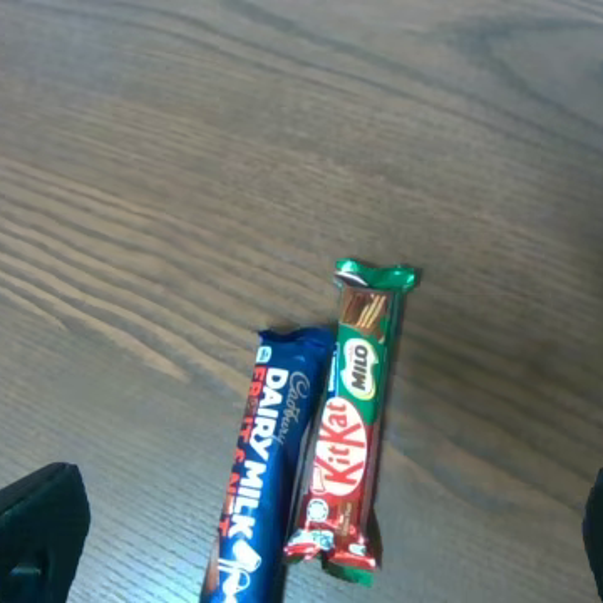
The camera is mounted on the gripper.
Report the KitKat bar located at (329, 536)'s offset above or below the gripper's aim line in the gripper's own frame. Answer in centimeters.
Move 11.6 centimeters down.
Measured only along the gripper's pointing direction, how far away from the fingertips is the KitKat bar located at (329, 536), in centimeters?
About 9.1 centimeters, forward only.
